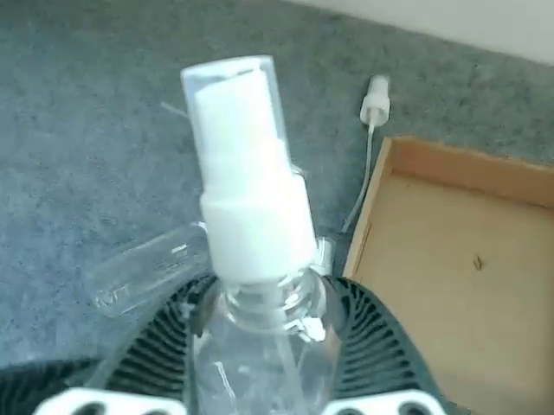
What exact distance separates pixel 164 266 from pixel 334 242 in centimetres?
12.6

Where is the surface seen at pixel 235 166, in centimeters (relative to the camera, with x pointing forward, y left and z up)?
(8.2, 1.1, 0.9)

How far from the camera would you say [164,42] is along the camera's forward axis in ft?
1.304

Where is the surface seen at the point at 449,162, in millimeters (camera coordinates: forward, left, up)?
(271, -113, 31)

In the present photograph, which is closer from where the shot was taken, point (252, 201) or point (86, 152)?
point (252, 201)

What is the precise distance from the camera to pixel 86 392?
0.239 feet

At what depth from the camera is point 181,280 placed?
0.922 ft

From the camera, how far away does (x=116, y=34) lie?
0.412 metres

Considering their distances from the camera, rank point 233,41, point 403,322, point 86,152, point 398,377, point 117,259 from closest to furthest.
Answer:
point 398,377
point 403,322
point 117,259
point 86,152
point 233,41

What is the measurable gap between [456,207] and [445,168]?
3.0 centimetres

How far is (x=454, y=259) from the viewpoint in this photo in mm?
266

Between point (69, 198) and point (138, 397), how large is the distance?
295 millimetres

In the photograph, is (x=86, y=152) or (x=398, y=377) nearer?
(x=398, y=377)

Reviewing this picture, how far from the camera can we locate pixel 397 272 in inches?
10.49

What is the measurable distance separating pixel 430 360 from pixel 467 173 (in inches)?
5.06

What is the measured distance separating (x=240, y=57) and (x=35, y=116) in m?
0.202

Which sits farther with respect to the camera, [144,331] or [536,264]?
[536,264]

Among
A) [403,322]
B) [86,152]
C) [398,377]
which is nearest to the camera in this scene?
[398,377]

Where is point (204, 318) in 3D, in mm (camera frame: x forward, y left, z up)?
(97, 20, -27)

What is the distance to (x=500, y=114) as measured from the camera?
0.312 m

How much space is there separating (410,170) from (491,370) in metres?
0.141

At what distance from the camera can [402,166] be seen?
0.291 m

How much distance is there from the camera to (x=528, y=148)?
29.5cm
